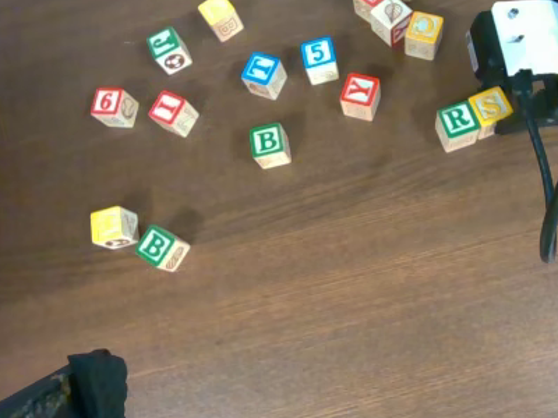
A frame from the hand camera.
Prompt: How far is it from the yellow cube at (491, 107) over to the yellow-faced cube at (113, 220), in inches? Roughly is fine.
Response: 14 in

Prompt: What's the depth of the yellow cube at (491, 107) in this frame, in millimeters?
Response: 399 mm

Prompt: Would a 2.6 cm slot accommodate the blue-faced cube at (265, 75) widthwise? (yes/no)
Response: no

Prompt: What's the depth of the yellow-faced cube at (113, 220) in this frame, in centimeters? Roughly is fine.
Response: 42 cm

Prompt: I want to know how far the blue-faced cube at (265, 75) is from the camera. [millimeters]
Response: 439 mm

